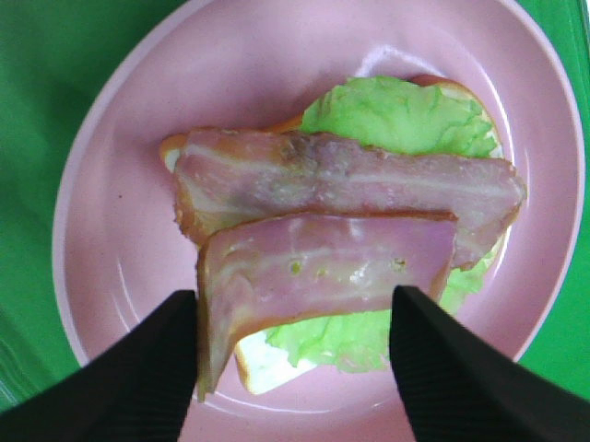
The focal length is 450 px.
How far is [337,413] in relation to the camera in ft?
0.699

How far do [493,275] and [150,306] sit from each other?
0.160 m

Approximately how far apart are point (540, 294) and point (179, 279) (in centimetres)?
16.4

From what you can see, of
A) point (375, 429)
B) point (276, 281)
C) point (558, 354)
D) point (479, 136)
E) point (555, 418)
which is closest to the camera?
point (555, 418)

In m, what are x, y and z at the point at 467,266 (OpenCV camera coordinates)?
(0.073, 0.028, 0.191)

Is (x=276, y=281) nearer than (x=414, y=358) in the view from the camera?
No

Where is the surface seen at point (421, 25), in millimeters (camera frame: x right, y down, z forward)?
(49, -67, 173)

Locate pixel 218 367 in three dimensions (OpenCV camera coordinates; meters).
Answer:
(-0.019, 0.042, 0.116)

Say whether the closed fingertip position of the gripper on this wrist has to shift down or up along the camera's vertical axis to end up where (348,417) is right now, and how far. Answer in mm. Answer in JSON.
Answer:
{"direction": "down", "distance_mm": 69}

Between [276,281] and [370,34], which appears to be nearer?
[276,281]

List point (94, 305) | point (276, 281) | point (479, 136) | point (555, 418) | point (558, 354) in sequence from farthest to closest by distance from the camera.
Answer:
point (558, 354) → point (479, 136) → point (94, 305) → point (276, 281) → point (555, 418)

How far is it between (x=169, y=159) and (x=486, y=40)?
0.127 metres

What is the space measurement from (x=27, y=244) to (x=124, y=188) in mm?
43

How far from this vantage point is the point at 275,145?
0.151 m

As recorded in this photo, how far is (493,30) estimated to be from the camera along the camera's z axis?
0.562ft

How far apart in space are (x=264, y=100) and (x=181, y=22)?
0.047 m

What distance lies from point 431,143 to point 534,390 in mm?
112

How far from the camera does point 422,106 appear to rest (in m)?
0.166

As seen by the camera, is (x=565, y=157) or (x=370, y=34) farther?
(x=565, y=157)

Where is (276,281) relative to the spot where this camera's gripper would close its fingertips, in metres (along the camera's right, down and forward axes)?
(-0.005, -0.008, 0.014)

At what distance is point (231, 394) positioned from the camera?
196 millimetres

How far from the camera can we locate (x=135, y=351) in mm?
86

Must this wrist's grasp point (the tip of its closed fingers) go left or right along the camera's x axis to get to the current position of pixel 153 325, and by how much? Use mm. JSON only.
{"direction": "left", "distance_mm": 29}

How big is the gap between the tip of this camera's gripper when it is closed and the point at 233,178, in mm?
53

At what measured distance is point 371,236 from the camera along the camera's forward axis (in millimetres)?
159

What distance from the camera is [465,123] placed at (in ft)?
0.566

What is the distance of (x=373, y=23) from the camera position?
0.170 m
